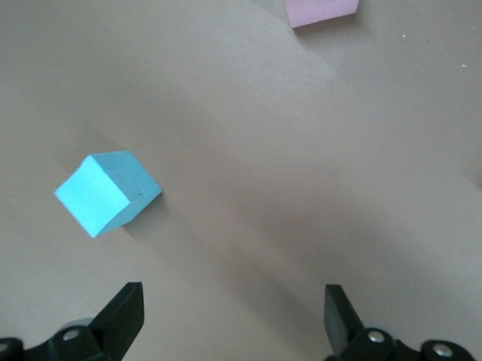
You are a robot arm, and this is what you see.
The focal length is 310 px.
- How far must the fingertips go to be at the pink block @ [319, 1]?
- 231mm.
